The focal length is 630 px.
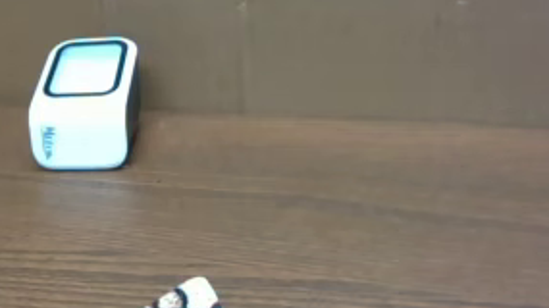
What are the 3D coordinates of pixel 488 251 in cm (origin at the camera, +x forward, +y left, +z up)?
(44.1, -13.5, -6.3)

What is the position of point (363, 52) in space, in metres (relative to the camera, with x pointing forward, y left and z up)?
(0.609, -0.079, 0.094)

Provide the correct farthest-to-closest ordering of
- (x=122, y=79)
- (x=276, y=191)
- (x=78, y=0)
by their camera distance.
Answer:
(x=78, y=0) → (x=122, y=79) → (x=276, y=191)

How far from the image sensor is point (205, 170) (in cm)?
54.4

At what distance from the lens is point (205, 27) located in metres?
0.625

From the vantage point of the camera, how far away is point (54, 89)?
0.543m

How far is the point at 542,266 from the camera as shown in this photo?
0.427 metres

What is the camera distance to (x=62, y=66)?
1.856 feet

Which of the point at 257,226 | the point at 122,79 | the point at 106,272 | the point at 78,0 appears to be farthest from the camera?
the point at 78,0

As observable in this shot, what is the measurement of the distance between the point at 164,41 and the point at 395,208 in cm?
29.7

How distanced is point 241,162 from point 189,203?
7.8 cm

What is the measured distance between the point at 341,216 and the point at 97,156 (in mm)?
216

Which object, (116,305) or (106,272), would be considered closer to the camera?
(116,305)

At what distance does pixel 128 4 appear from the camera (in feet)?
2.065

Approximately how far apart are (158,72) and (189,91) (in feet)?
0.128

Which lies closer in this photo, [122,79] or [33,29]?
[122,79]

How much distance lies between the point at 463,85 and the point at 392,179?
0.449 feet

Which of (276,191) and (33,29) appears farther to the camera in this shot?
(33,29)

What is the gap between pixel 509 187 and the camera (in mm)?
516

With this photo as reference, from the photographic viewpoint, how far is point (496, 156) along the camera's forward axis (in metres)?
0.562

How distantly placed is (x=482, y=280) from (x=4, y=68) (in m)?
0.557

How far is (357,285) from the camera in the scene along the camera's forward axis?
407 millimetres

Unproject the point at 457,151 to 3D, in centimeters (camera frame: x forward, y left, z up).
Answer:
(57.0, -15.0, 0.3)
